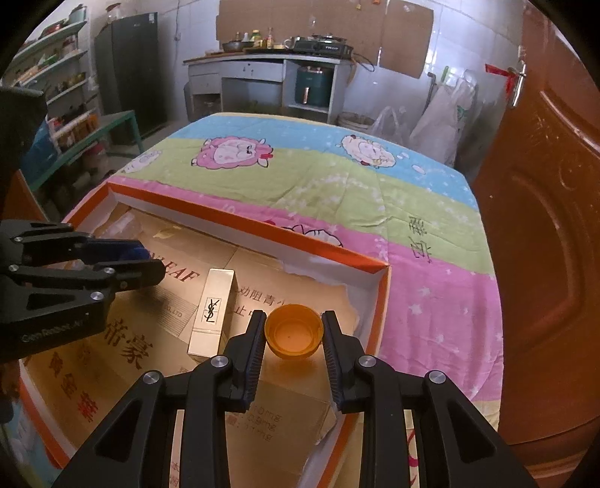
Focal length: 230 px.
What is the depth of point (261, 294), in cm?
15.6
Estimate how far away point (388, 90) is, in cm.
127.5
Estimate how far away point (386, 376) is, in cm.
6.3
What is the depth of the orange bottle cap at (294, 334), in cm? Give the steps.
Physical size ≈ 2.9 cm
Opposite edges: (294, 303), (294, 360)
Apparent size = 360 − 303 = 57 px
Distance from the camera = focal length × physical size / apparent size = 230 × 2.9 / 57 = 11.7 cm
